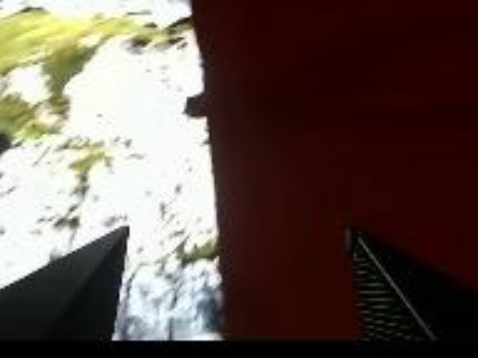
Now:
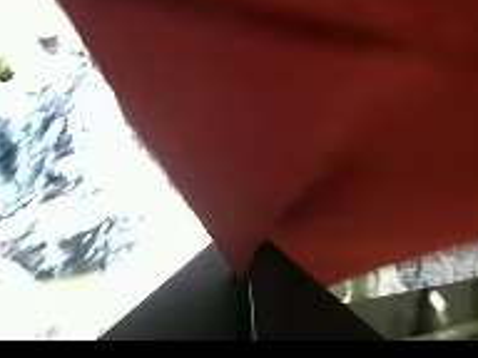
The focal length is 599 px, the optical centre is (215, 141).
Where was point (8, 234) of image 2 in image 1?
out of view
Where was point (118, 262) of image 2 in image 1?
out of view
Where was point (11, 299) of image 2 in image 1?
out of view
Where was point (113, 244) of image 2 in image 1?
out of view
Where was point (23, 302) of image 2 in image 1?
out of view
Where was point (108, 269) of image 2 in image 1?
out of view
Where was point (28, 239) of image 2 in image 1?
out of view
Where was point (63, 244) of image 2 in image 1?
out of view
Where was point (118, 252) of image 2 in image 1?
out of view
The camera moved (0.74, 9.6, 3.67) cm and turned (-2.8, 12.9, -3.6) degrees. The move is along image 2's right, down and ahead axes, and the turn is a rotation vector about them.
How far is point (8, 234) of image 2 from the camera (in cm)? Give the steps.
Same point in image 1: out of view, so can't triangulate
Estimated depth ≈ 30.7 cm
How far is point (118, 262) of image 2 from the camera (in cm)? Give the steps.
Same point in image 1: out of view, so can't triangulate
Estimated depth ≈ 33.1 cm
